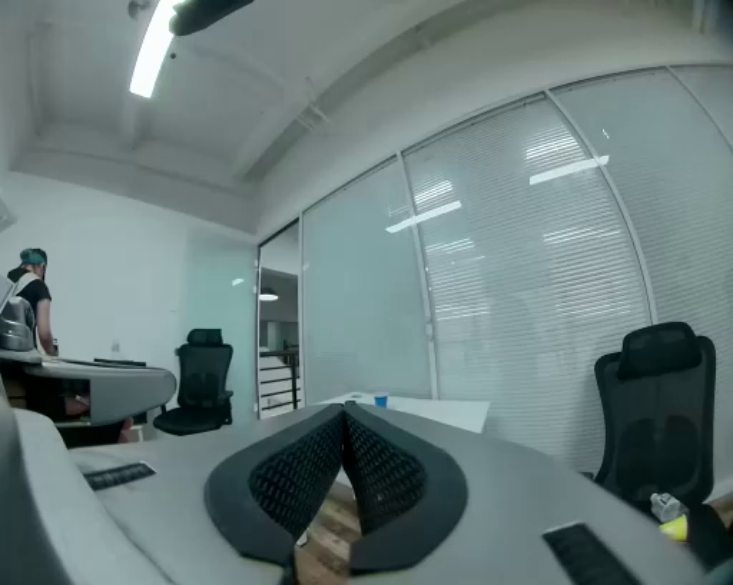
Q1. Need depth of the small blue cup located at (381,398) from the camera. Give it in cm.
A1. Roughly 85.3 cm

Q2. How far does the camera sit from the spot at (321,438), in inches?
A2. Roughly 3.3 in

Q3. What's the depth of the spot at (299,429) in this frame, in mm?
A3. Roughly 79 mm

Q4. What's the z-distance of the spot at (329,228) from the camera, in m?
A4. Roughly 1.606 m

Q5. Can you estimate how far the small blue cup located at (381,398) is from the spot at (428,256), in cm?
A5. Roughly 73.1 cm

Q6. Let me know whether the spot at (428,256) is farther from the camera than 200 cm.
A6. No

